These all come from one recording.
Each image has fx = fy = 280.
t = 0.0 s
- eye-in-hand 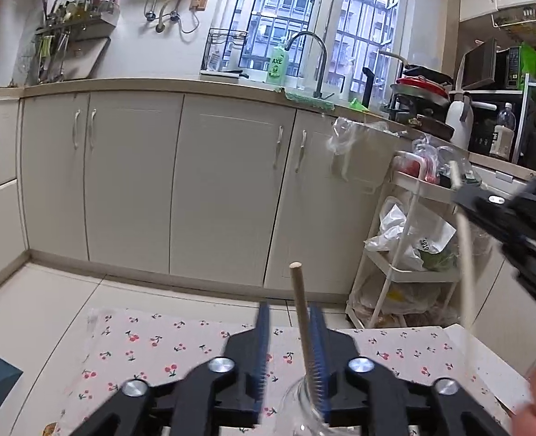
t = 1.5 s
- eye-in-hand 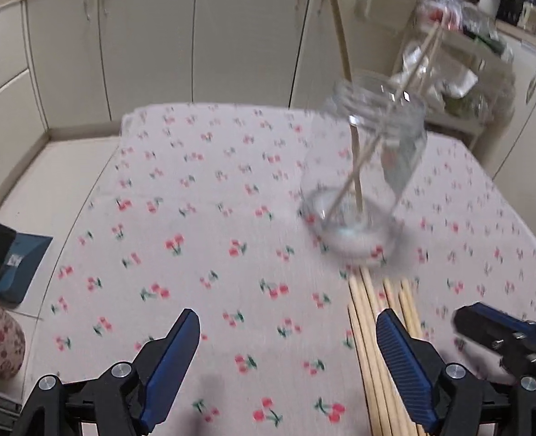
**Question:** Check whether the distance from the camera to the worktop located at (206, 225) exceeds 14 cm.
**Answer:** yes

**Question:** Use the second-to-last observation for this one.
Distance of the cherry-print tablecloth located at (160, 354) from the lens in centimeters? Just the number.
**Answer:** 26.9

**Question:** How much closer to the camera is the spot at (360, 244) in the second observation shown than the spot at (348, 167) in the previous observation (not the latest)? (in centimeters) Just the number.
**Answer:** 59.9

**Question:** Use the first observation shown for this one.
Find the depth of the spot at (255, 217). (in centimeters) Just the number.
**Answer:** 97.3

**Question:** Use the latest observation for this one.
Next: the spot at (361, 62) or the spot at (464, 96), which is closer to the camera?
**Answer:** spot at (464, 96)

